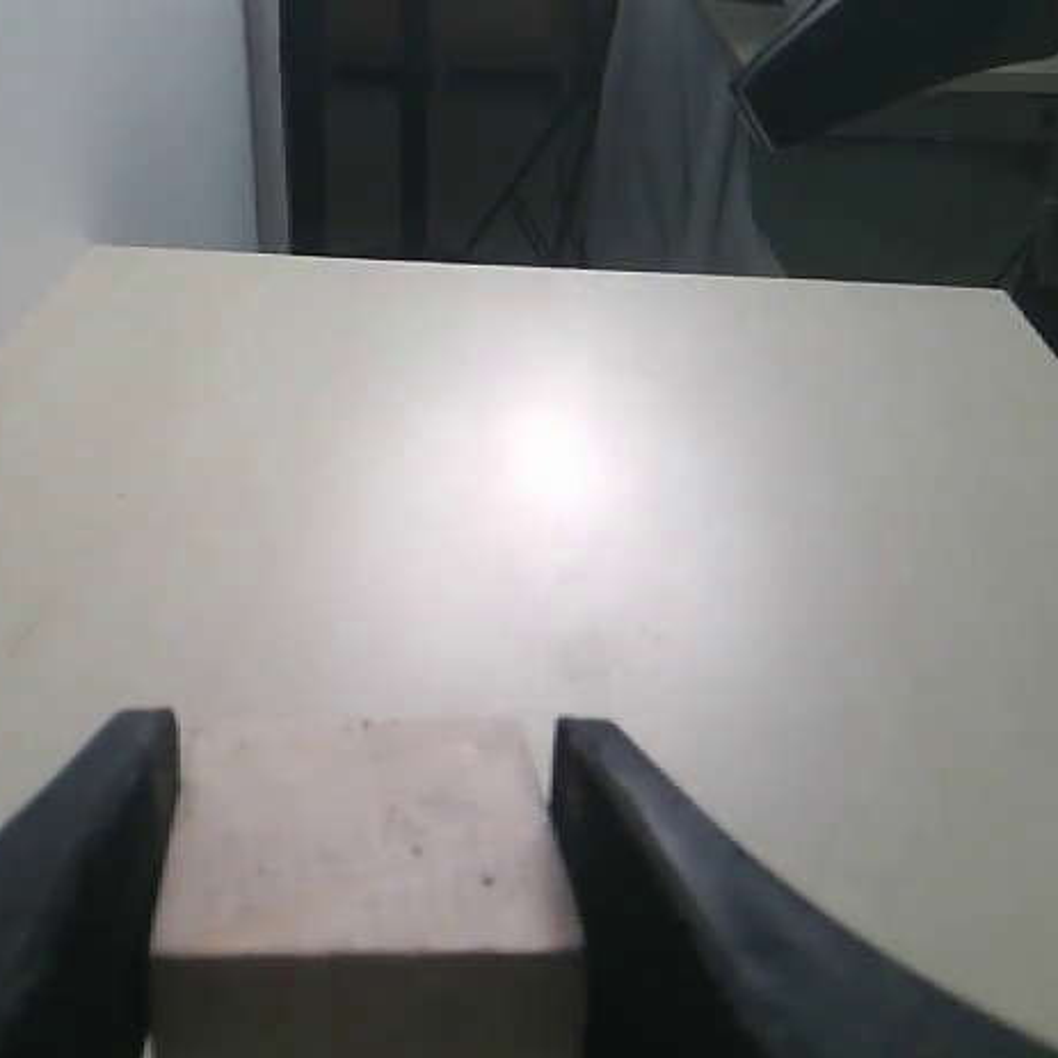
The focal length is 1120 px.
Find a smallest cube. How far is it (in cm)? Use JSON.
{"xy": [305, 912], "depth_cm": 7.8}
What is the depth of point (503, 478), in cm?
61.6
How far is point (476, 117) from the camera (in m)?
3.530
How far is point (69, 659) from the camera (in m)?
0.495
